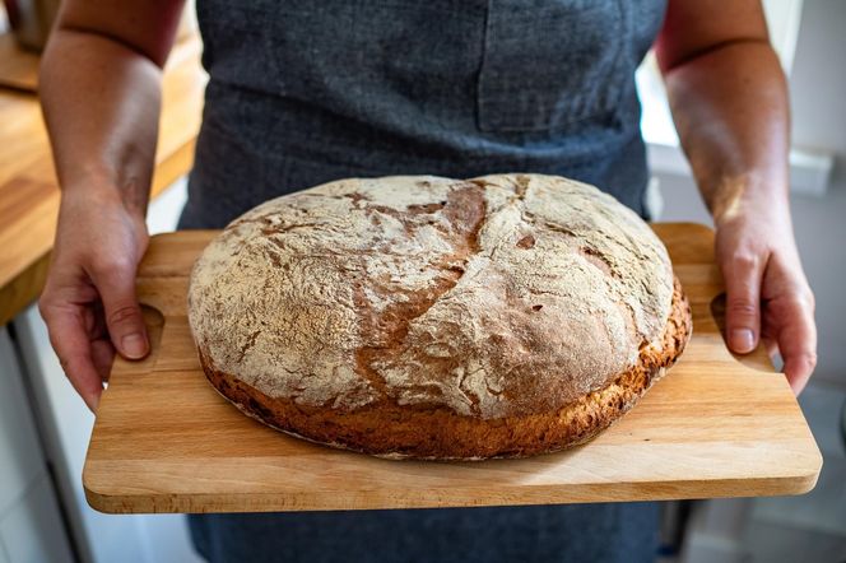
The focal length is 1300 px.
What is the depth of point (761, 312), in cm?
83.4
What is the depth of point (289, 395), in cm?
71.8
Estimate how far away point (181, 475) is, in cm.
71.0
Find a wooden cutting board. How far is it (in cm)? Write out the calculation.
Location: (297, 474)
Opposite edges: (93, 433), (807, 428)
Size in pixels = √((807 − 93)² + (433 − 428)²) = 714 px
Real size ≈ 40.0 cm
Distance = focal length × real size ÷ size in pixels = 1300 × 40.0 ÷ 714 = 72.8 cm
